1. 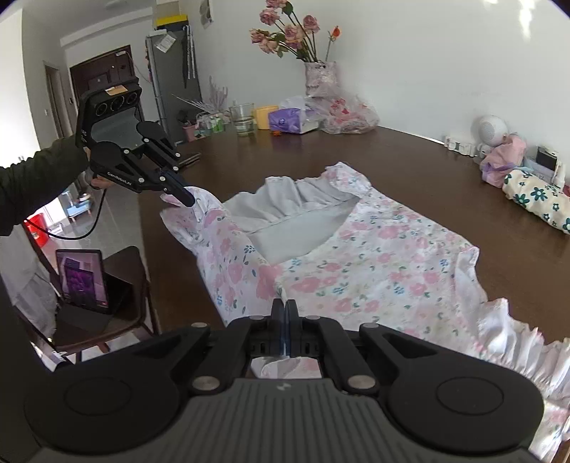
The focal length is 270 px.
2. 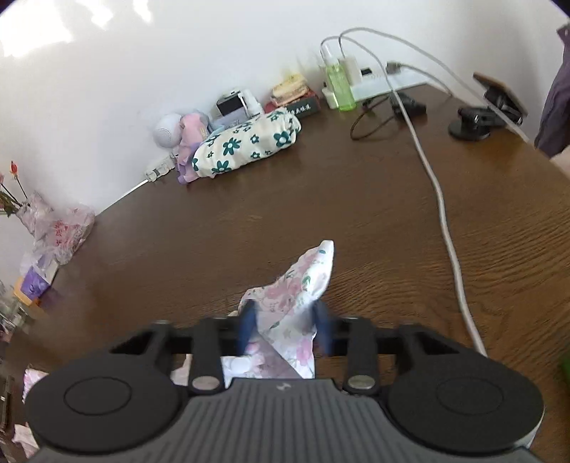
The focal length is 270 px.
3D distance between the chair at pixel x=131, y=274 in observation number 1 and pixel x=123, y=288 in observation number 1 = 0.082m.
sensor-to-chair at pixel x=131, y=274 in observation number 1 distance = 0.770m.
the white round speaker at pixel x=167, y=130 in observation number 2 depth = 0.509m.
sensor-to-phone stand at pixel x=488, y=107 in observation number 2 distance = 0.231m.
